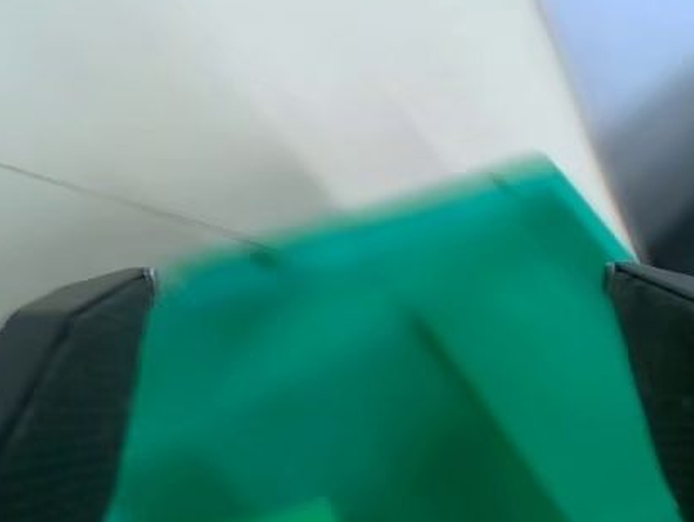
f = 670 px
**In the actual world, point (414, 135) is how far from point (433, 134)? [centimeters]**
about 1.9 cm

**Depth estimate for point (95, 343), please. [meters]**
about 0.076 m

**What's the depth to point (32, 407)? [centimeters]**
about 6.2 cm

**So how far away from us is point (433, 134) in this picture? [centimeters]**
about 40.0 cm

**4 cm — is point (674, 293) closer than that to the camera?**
no

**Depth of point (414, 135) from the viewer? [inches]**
about 15.2 in

